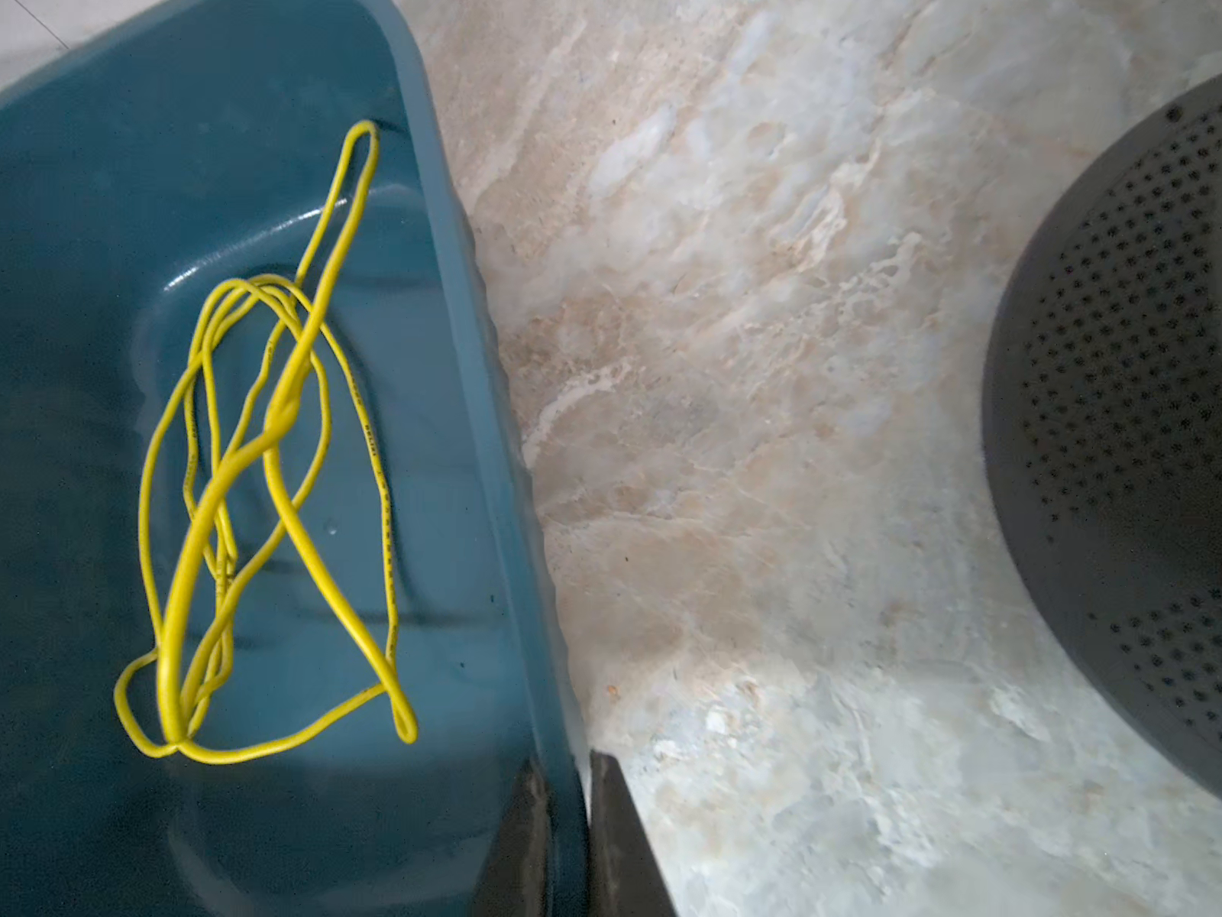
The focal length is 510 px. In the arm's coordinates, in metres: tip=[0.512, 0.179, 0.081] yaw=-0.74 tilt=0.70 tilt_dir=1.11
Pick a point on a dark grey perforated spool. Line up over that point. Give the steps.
Dark grey perforated spool: pixel (1174, 594)
Going straight down, the gripper lands at: (608, 721)
Gap right in the picture ≈ 0.140 m
Gap up in the picture ≈ 0.033 m
Picture right, in the arm's axes = (cos(yaw), sin(yaw)) = (cos(-0.74), sin(-0.74)) = (0.738, -0.674)
Picture up, in the arm's axes = (-sin(yaw), cos(yaw)) = (0.674, 0.738)
Move = gap right * picture right + gap up * picture up = 0.140 * (0.738, -0.674) + 0.033 * (0.674, 0.738) = (0.126, -0.070) m
Goal = tip + move = (0.512, 0.179) + (0.126, -0.070) = (0.638, 0.109) m
Length of the move = sqrt(0.126^2 + (-0.070)^2) = 0.144 m
Lined up already (within 0.02 m)? 0.144 >= 0.02, so no
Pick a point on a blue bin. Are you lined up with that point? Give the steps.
Blue bin: pixel (135, 179)
Going straight down, the gripper lands at: (608, 721)
Gap right in the picture ≈ -0.138 m
Gap up in the picture ≈ 0.153 m
Picture right, in the arm's axes = (cos(yaw), sin(yaw)) = (cos(-0.74), sin(-0.74)) = (0.738, -0.674)
Picture up, in the arm's axes = (-sin(yaw), cos(yaw)) = (0.674, 0.738)
Move = gap right * picture right + gap up * picture up = -0.138 * (0.738, -0.674) + 0.153 * (0.674, 0.738) = (0.001, 0.206) m
Goal = tip + move = (0.512, 0.179) + (0.001, 0.206) = (0.513, 0.385) m
Length of the move = sqrt(0.001^2 + 0.206^2) = 0.206 m
Lined up (within 0.02 m)? 0.206 >= 0.02, so no
